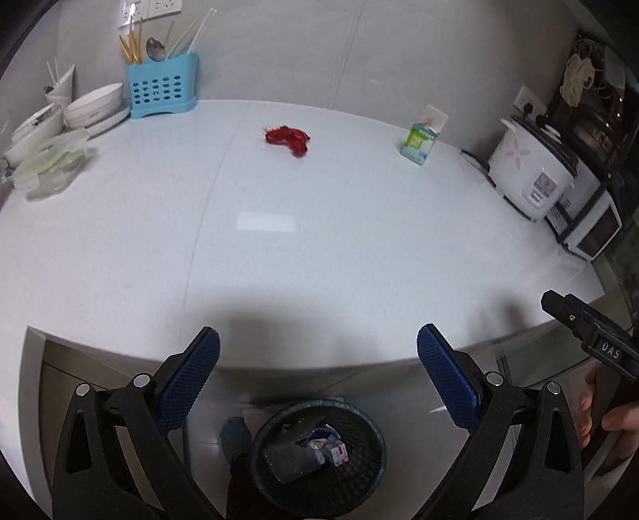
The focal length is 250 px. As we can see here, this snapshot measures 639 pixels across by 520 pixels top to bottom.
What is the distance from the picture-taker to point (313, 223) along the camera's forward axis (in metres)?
0.27

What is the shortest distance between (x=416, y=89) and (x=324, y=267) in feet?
1.78

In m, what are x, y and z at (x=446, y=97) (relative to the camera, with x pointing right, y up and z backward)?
(0.338, 0.432, -0.469)

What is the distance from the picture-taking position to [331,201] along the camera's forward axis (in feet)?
0.97

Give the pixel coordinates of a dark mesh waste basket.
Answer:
[320, 456]

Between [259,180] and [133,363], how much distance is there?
25.1 centimetres

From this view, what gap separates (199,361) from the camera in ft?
0.28

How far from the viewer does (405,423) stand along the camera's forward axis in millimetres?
879

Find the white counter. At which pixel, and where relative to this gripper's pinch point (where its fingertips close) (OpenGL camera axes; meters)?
(320, 248), offset (0.003, 0.049, -0.117)

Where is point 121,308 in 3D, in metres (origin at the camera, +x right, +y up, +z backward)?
(-0.171, -0.039, -0.162)

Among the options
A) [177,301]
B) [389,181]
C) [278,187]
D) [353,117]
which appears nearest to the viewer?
[177,301]

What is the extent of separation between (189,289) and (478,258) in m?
0.37

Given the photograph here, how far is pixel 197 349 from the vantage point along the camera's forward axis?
0.08 meters

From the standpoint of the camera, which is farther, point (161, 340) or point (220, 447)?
point (220, 447)

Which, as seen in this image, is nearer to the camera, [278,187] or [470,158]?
[278,187]

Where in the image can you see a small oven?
(591,232)

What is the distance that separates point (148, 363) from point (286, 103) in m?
0.57

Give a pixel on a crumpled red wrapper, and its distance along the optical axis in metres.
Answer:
(288, 138), 0.343 metres

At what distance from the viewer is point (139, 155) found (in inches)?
11.20

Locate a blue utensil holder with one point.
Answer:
[162,90]

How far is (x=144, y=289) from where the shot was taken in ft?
0.58

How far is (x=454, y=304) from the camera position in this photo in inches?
9.64
